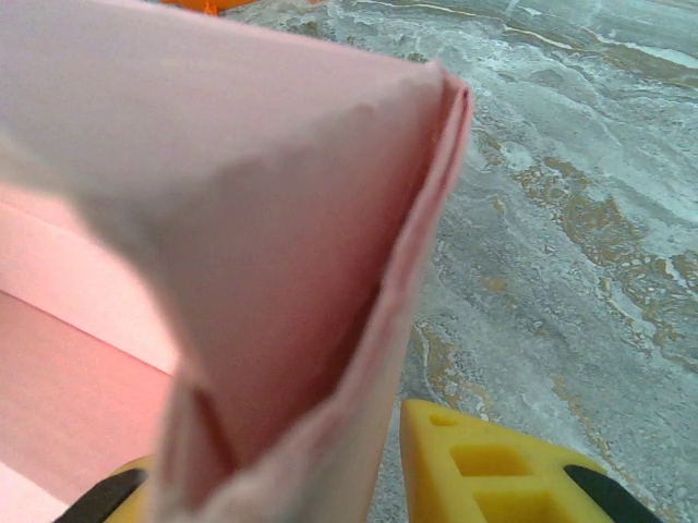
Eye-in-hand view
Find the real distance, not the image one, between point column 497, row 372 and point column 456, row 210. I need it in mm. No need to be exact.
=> roughly 75 millimeters
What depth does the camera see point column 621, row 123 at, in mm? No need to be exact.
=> roughly 202 millimeters
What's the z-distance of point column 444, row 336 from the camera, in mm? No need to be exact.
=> roughly 187 millimeters
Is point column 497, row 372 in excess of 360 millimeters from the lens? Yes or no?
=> no
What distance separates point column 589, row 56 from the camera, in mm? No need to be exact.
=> roughly 215 millimeters
